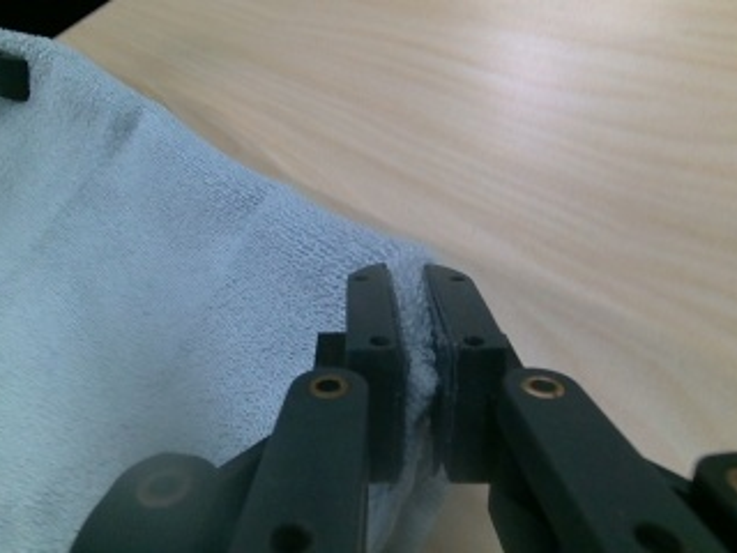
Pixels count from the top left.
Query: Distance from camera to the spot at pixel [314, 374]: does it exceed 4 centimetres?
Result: yes
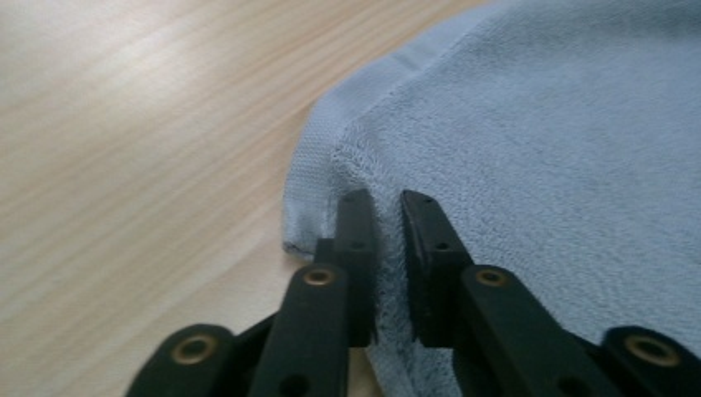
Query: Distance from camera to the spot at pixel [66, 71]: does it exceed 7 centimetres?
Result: yes
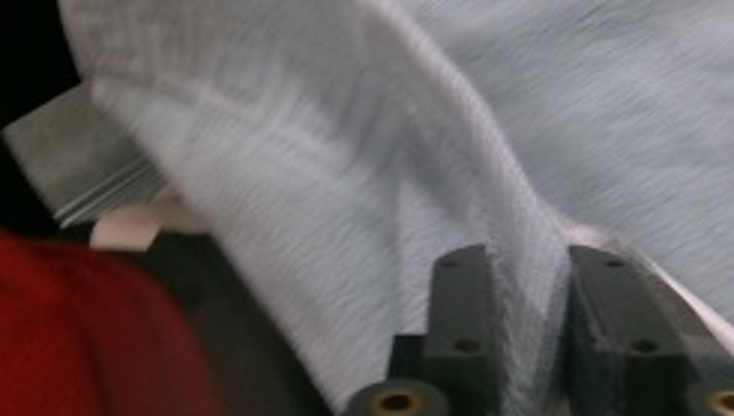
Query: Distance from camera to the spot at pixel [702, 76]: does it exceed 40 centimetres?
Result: no
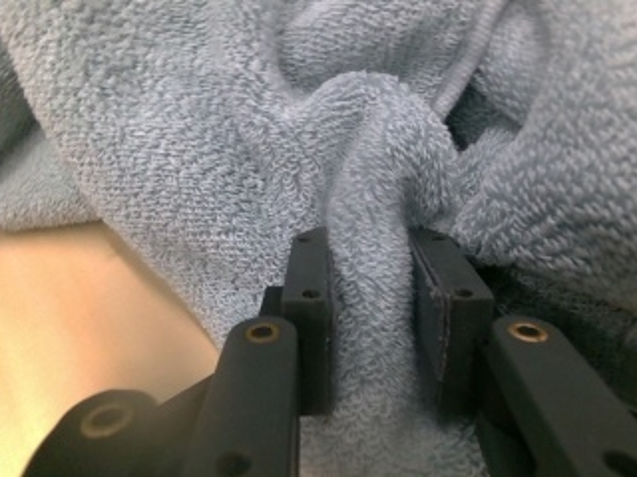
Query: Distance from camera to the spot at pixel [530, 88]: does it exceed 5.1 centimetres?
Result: yes
